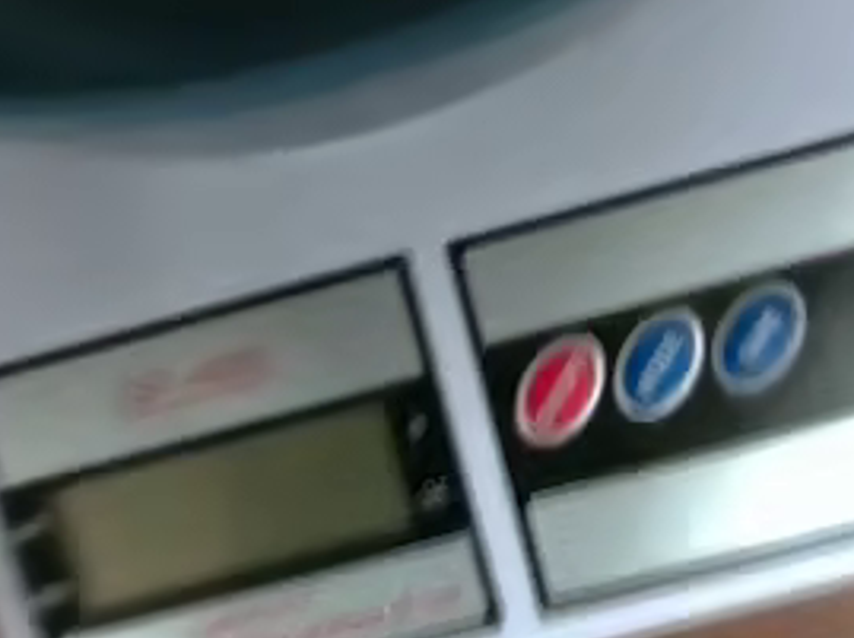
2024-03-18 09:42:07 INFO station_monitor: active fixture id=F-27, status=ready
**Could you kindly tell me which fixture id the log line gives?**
F-27

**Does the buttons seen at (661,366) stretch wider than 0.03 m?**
Nope

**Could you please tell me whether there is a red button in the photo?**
Yes, there is a red oval button.

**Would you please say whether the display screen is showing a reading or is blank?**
The display screen looks blank.

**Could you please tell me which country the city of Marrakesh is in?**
Marrakesh is in Morocco.

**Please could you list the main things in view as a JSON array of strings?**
["digital scale", "display screen", "red button", "blue button", "blue button"]

